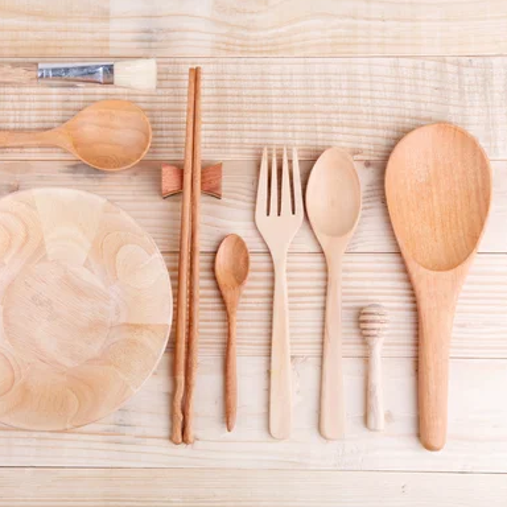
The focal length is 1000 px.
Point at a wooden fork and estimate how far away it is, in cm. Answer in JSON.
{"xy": [279, 243], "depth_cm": 62.6}
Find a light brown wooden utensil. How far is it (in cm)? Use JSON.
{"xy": [189, 271], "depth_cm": 62.2}
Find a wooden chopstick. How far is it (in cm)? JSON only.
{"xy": [194, 268], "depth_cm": 61.5}
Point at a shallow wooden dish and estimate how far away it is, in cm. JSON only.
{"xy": [48, 308], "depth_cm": 59.8}
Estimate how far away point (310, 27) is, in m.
0.652
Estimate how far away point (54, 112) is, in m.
0.643
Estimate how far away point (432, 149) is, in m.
0.633
